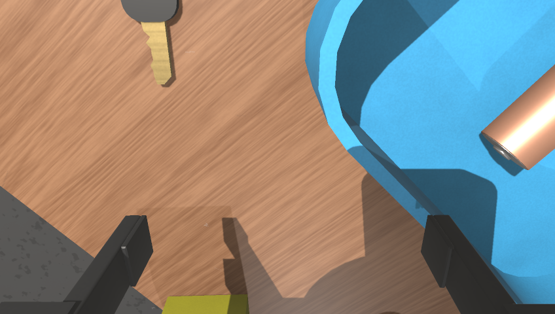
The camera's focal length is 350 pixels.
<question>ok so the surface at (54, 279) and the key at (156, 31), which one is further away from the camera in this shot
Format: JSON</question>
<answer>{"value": "surface at (54, 279)"}</answer>
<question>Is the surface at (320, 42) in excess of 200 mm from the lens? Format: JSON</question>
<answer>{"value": false}</answer>
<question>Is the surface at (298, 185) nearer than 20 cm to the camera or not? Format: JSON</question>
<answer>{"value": true}</answer>
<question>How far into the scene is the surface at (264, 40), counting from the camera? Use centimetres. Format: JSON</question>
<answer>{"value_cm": 13.0}</answer>
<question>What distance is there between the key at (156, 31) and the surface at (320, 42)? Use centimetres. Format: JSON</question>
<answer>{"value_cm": 6.6}</answer>
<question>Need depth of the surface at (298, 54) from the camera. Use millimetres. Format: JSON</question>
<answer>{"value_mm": 132}</answer>
